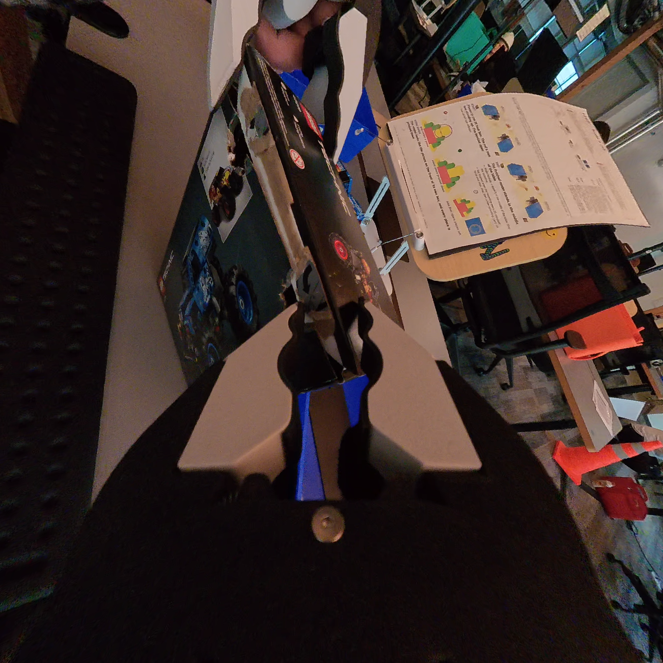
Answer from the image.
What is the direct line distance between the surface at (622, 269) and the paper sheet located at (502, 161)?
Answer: 94.2 centimeters.
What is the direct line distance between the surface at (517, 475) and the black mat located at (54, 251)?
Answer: 41.1 centimeters.
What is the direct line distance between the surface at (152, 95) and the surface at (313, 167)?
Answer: 46.9 centimeters.
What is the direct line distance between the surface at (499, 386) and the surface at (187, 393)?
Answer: 285.5 centimeters.
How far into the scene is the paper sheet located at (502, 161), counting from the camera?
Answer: 46.9 centimeters.
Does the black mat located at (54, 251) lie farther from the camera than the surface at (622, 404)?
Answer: No.
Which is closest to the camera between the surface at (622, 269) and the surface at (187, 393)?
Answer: The surface at (187, 393).
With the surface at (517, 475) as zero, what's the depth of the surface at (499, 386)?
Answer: 238.7 centimeters.
